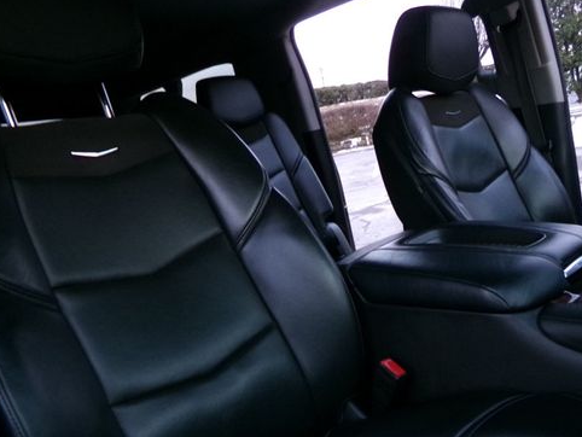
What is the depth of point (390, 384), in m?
0.881
